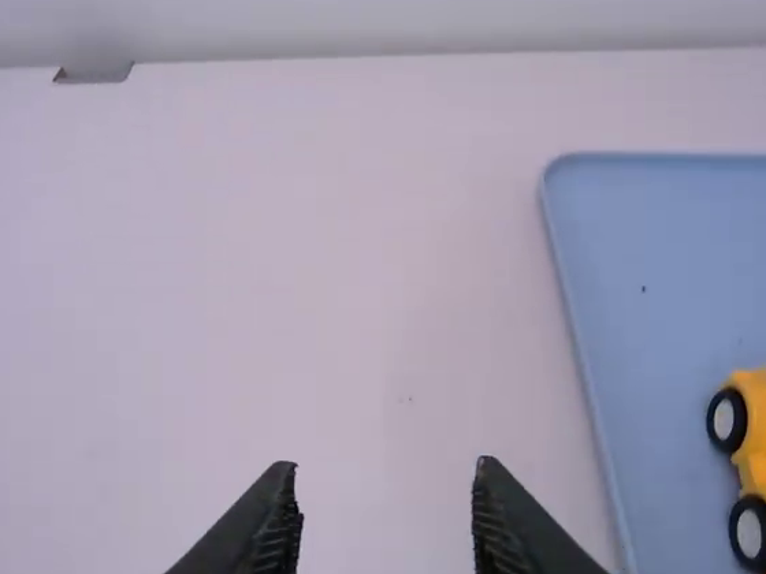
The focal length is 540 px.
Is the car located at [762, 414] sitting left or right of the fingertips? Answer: right
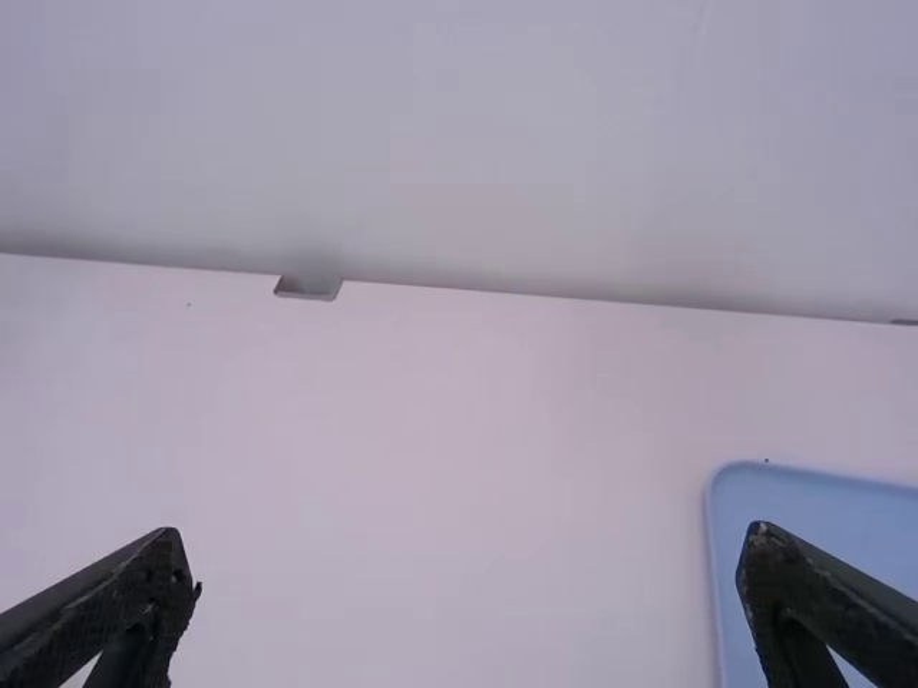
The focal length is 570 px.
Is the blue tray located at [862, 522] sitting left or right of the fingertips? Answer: right
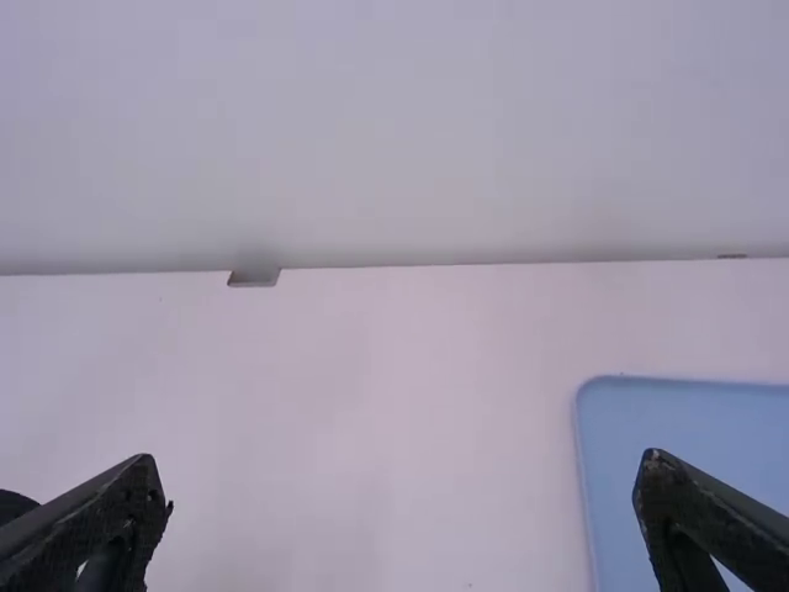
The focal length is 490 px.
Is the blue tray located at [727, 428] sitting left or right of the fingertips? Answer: right
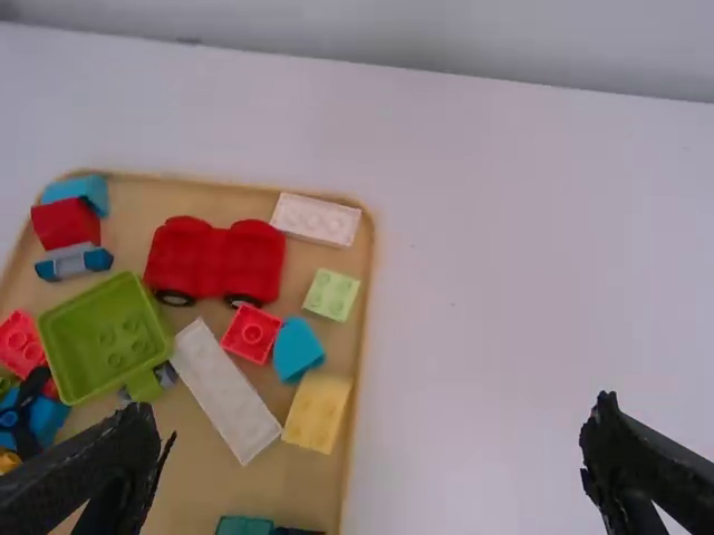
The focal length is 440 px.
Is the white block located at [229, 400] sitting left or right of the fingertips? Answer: left
